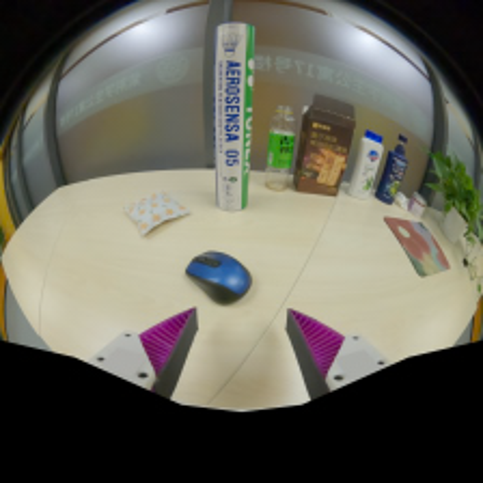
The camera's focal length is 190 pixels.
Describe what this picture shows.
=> A gripper with purple ridged fingers reaches over a pale table holding various everyday items, with a green plant at the right and frosted glass behind.
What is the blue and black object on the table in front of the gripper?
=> A computer mouse
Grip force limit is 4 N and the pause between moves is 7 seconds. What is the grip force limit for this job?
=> The grip force limit is 4 N.
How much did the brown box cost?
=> I can't tell the price of the brown box from the photo.
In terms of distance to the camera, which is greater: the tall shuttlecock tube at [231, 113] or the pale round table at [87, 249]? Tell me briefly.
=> That's the pale round table.
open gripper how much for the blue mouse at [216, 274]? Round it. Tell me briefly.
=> Roughly 2 inches.
